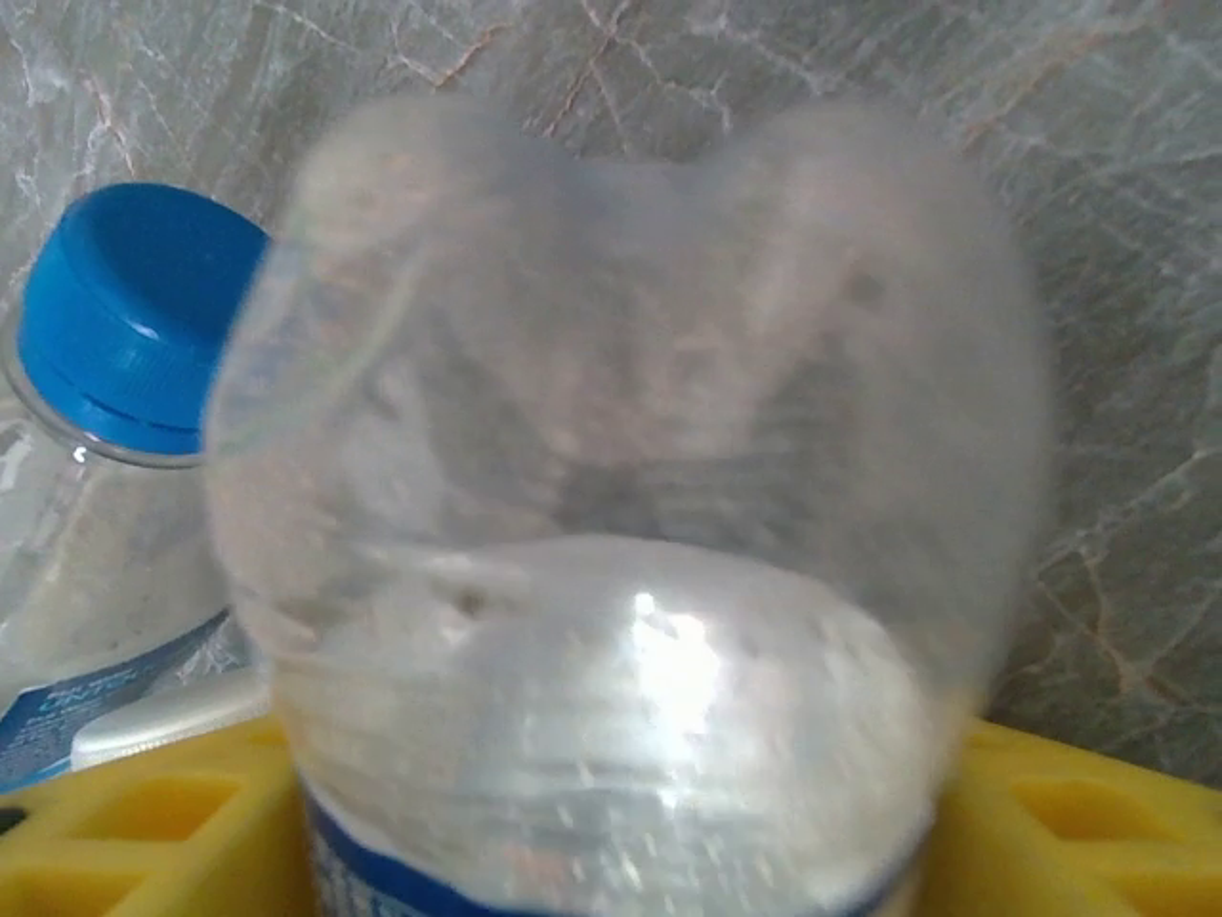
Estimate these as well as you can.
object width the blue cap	2.3cm
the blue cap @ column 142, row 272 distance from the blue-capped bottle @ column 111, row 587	4.7cm
